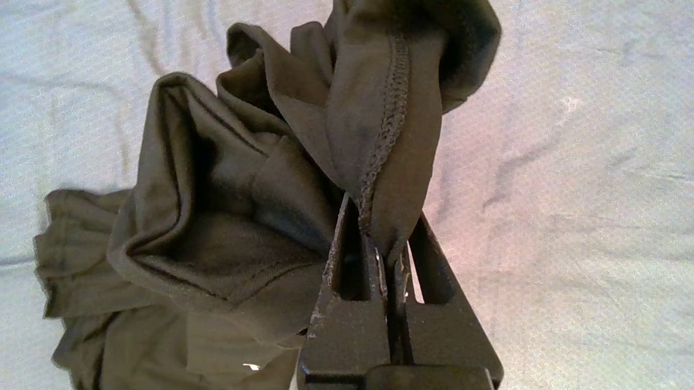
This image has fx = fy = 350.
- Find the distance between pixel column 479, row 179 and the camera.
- I'd estimate 0.399 m.
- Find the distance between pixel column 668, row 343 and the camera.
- I'd estimate 0.418 m.
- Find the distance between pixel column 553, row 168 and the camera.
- I'd estimate 0.406 m.
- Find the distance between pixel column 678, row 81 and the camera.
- I'd estimate 0.402 m.
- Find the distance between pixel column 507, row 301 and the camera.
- I'd estimate 0.396 m.
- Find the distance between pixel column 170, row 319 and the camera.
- I'd estimate 0.345 m.
